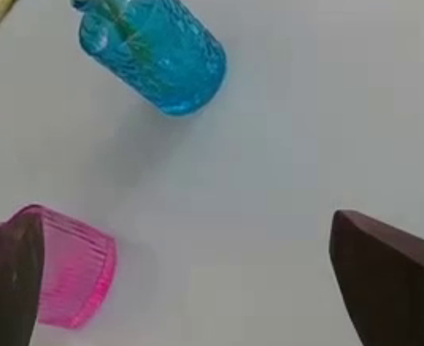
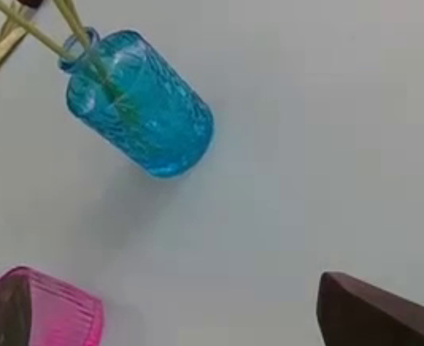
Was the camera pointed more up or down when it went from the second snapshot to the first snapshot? down
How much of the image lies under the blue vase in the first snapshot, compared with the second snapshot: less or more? more
